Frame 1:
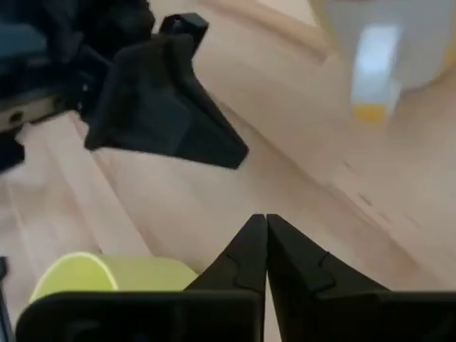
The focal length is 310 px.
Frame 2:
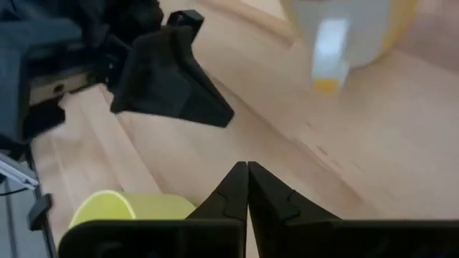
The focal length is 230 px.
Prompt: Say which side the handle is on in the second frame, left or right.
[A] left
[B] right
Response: B

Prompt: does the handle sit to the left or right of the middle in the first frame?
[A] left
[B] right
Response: B

